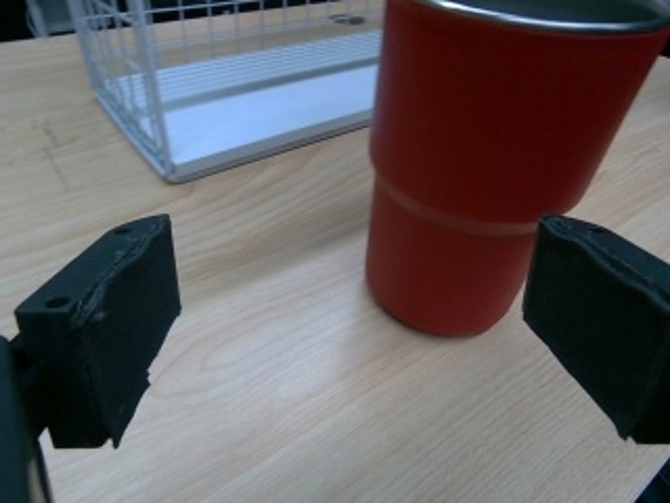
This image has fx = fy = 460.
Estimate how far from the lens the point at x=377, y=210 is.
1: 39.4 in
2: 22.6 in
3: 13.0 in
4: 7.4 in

4

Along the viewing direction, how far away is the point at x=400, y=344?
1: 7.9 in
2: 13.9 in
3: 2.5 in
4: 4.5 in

1

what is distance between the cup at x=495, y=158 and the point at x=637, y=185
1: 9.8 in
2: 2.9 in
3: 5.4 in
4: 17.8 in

1

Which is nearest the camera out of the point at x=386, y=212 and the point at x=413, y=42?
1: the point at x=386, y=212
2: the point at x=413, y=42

2

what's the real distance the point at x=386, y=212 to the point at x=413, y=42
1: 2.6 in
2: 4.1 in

1

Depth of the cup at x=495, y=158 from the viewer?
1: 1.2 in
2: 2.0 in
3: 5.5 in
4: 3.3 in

3

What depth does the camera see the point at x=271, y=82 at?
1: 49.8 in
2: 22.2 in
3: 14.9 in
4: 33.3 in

3

